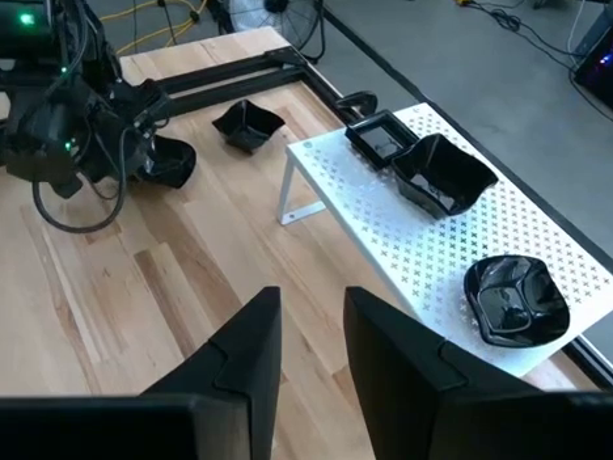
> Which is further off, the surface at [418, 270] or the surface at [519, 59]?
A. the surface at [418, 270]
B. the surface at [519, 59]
B.
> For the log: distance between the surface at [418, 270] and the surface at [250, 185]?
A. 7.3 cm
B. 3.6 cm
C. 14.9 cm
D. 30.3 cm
D.
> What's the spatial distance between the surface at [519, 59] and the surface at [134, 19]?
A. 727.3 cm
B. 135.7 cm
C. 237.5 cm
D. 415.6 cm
C.
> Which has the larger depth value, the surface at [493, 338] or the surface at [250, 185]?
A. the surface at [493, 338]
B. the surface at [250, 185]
B.
